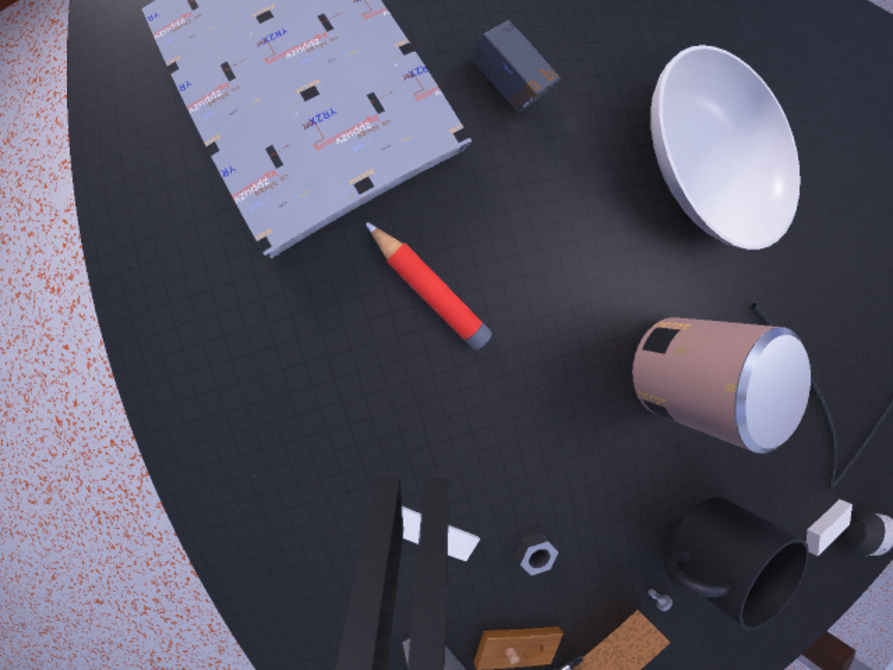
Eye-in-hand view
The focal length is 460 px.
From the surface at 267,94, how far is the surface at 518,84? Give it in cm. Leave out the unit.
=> 15.0
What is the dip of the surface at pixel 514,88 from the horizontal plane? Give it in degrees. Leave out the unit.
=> 90
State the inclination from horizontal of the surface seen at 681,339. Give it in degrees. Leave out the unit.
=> 90
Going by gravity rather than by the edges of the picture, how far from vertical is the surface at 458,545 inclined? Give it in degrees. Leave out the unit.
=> 90
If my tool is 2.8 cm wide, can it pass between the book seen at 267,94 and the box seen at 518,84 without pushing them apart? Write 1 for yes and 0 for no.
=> 1
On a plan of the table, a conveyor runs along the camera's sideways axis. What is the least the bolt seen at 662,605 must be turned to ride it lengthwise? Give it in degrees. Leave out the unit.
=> 45
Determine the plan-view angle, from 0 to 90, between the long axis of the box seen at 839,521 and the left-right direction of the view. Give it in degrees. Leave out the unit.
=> 17
